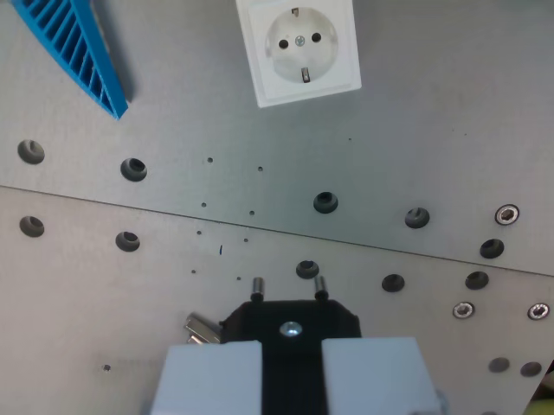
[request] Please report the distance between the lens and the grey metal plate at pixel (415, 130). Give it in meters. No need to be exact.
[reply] 0.36 meters.
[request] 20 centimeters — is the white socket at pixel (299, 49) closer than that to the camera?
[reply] No.
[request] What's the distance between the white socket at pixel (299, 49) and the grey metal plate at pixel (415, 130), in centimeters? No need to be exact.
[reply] 11 centimeters.
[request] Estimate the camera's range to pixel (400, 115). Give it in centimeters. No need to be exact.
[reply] 36 centimeters.
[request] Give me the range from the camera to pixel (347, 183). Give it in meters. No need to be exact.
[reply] 0.38 meters.
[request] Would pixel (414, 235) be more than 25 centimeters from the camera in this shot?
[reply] Yes.
